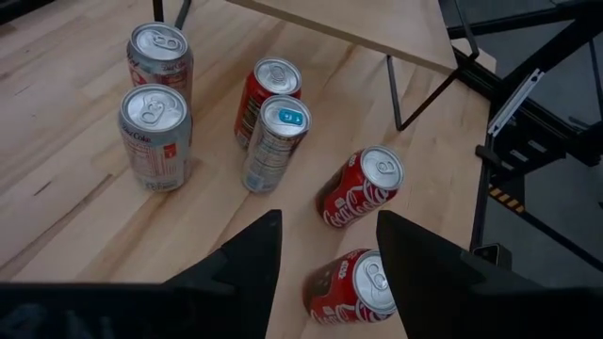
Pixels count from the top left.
<question>closer one? the spot at pixel <497, 275> / the spot at pixel <317, 14></question>
<answer>The spot at pixel <497, 275></answer>
<question>Guess how far the spot at pixel <448, 284> is from the lens. Use meters.</question>
<answer>About 0.064 m</answer>
<question>Pick the nearer of the spot at pixel <588, 259> and the spot at pixel <320, 234>.</question>
<answer>The spot at pixel <320, 234></answer>
<question>From where this photo was taken, how far away is the spot at pixel <245, 48> (meters)?</question>
<answer>About 0.515 m</answer>
<question>I'm wondering how far the spot at pixel <317, 14> is from the spot at pixel <320, 234>. Use meters.</question>
<answer>About 0.279 m</answer>
<question>What's the distance between the spot at pixel <245, 48> and the spot at pixel <588, 259> (meters)?</question>
<answer>About 2.397 m</answer>
<question>Q: distance between the spot at pixel <41, 161> and the spot at pixel <497, 275> (meters)?</question>
<answer>About 0.429 m</answer>
<question>camera to the spot at pixel <41, 161> distance pls
Use meters.</question>
<answer>About 0.334 m</answer>
